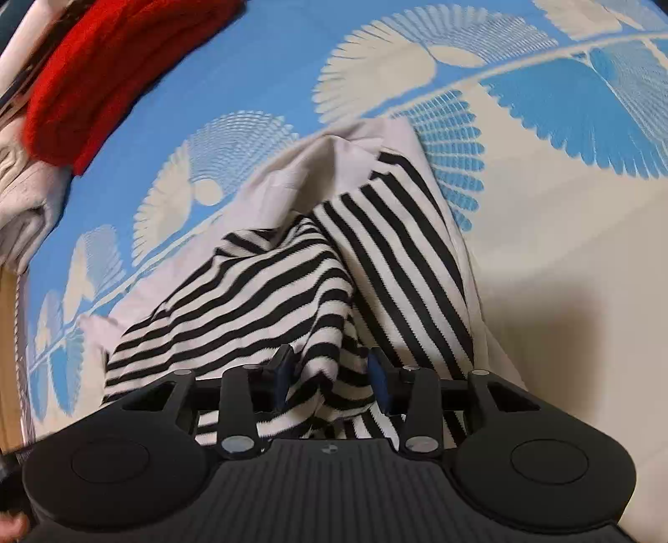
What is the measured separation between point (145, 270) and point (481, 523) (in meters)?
0.410

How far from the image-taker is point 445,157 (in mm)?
219

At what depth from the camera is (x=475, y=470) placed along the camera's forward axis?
46 millimetres

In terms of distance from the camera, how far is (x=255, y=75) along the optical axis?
1.125 feet

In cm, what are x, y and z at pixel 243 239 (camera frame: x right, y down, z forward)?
(-5.9, -2.8, 20.6)

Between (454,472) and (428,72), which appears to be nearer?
(454,472)

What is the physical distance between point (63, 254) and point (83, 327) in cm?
27.1

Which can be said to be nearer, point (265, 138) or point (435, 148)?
point (435, 148)

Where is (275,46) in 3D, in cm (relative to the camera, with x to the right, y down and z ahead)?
(-7.8, -32.8, 34.3)

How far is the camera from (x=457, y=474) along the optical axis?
4.6 cm

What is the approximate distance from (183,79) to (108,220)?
0.286m

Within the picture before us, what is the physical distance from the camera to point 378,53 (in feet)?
0.874

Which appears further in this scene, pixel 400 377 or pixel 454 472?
pixel 400 377

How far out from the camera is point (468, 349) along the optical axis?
16.8cm

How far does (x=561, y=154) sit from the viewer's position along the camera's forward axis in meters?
0.178

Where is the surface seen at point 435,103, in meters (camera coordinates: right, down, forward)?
(0.091, -0.154, 0.229)

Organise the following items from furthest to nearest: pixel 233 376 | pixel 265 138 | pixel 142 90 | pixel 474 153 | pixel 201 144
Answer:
pixel 142 90
pixel 201 144
pixel 265 138
pixel 474 153
pixel 233 376

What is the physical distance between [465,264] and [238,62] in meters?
0.433

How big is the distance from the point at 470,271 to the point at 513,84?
18.4cm

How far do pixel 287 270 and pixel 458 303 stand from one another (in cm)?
10.5

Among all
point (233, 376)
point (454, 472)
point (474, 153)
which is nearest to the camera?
point (454, 472)

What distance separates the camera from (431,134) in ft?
0.744

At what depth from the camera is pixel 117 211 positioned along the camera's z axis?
0.418 m
